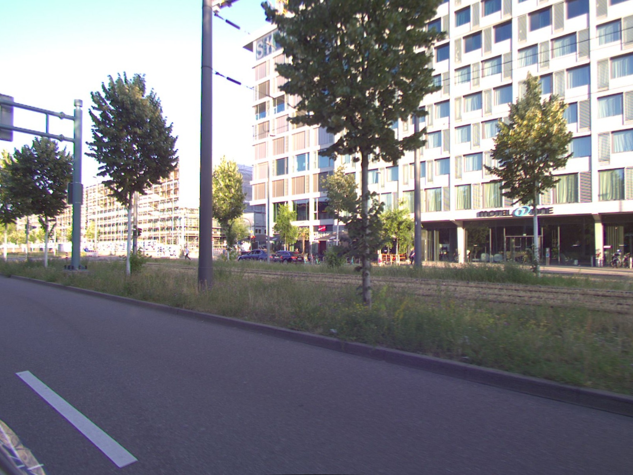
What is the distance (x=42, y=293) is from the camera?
12650 millimetres

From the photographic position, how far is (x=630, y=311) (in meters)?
7.51

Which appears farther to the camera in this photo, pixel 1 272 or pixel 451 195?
pixel 451 195

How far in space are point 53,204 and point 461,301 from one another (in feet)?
66.2

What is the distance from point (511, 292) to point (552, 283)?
3.33 metres

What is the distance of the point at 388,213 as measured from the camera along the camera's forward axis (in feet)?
116

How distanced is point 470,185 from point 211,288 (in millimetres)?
33591

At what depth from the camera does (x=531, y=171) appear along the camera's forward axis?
53.3 ft

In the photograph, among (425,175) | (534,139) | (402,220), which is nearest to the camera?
(534,139)

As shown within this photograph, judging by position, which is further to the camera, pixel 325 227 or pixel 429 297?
pixel 325 227

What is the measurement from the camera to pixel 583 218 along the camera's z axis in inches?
1306

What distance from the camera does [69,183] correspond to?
20.7 m

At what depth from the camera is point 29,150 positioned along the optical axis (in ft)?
64.2

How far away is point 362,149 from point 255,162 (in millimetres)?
57265

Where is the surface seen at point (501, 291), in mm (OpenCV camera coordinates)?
(5203, 1461, 11114)

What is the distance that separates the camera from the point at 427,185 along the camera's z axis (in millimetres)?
40259

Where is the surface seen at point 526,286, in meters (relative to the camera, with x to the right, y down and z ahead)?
(6.65, 1.52, 12.49)

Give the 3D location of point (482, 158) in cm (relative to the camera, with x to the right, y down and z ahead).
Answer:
(1554, -721, 3703)

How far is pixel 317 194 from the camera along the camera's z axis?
53191mm

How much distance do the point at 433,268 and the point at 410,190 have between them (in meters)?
25.8

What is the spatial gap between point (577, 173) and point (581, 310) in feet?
99.0

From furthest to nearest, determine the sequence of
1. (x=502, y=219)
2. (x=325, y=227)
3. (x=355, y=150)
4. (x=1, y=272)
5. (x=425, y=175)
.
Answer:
(x=325, y=227), (x=425, y=175), (x=502, y=219), (x=1, y=272), (x=355, y=150)

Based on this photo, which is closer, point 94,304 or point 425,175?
point 94,304
